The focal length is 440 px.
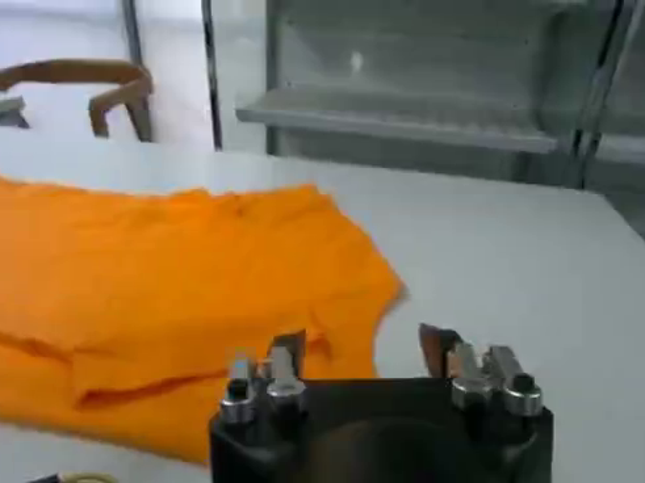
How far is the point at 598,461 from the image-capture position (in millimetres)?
243

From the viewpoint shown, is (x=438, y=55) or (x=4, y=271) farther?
(x=438, y=55)

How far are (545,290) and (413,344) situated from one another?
0.531 feet

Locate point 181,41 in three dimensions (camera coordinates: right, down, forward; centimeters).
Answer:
(-57.5, -82.4, 184.8)

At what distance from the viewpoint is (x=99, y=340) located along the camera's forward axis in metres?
0.327

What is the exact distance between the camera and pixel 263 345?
327 mm

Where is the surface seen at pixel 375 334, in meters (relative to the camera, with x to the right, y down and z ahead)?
(0.042, 0.074, 0.344)

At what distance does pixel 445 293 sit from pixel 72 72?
6.230 ft

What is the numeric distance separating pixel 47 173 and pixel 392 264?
0.505m

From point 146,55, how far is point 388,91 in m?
1.091

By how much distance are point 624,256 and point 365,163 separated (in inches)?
47.54

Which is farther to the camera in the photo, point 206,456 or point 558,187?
point 558,187

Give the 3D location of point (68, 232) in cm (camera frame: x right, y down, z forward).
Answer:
(-26.6, -0.9, 47.8)

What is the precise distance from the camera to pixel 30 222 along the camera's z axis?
497mm

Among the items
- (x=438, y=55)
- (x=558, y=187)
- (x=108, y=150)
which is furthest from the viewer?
(x=438, y=55)

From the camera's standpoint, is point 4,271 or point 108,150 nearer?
point 4,271

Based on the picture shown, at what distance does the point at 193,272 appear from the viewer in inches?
16.30

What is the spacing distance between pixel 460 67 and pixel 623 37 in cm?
57.5

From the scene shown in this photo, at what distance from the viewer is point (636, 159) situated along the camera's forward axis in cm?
107.8

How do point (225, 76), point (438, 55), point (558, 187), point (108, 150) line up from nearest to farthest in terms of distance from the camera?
point (108, 150)
point (558, 187)
point (225, 76)
point (438, 55)

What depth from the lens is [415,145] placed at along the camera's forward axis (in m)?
1.534

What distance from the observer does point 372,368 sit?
0.307m

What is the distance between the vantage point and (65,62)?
1771 millimetres
